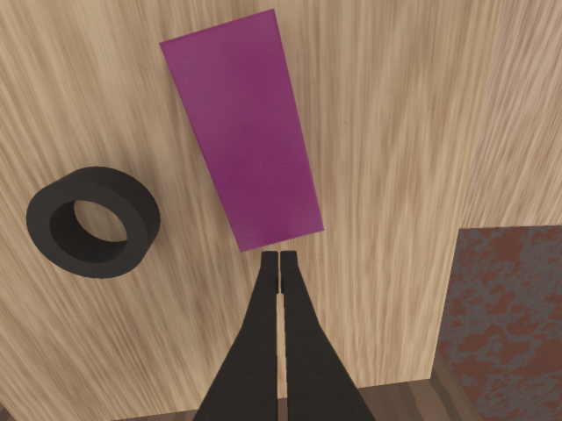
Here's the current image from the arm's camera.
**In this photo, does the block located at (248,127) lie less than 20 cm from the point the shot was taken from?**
yep

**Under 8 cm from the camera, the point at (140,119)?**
nope

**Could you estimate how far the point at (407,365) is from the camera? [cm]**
21.4

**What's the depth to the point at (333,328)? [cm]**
19.2

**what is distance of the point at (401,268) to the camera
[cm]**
17.5

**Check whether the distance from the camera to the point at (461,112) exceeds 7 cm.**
yep

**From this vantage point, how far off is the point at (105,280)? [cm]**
16.4

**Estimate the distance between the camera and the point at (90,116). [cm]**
12.7

